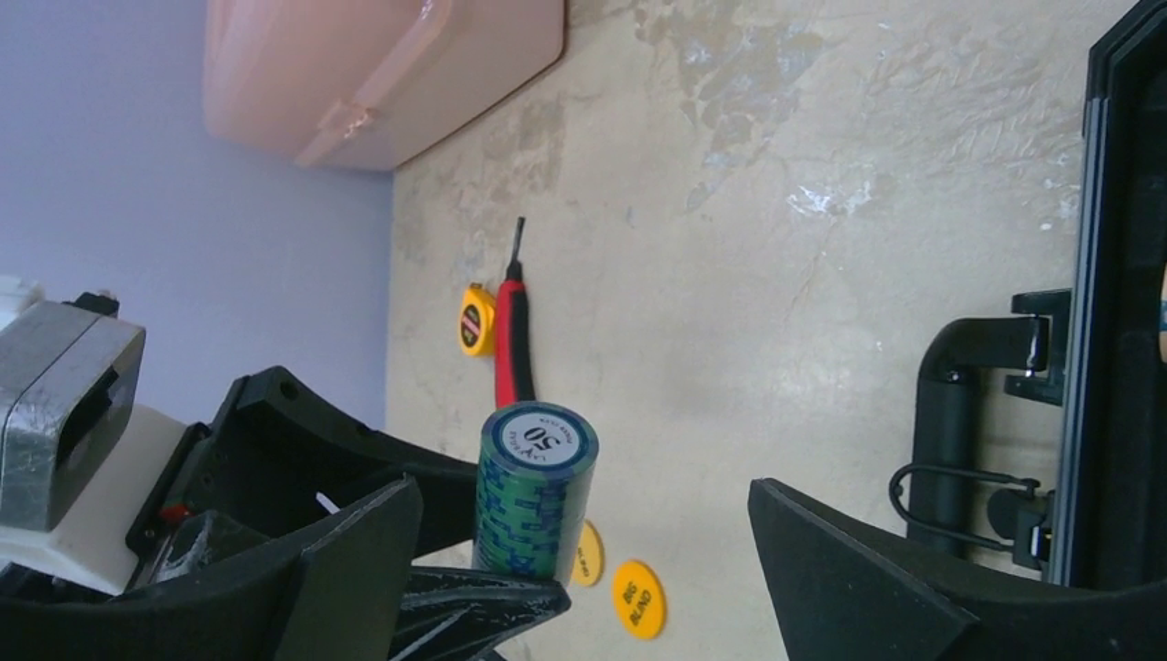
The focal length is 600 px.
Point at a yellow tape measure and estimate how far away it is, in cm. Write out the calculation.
Position in the image: (475, 320)
Edge pixels: (475, 356), (478, 284)
Apparent size = √((478 − 475)² + (356 − 284)²) = 72 px
Actual size ≈ 6.7 cm
Distance from the camera = focal length × actual size ÷ apparent size = 600 × 6.7 ÷ 72 = 55.8 cm
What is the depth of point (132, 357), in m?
0.159
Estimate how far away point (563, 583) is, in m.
0.218
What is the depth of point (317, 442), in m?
0.212
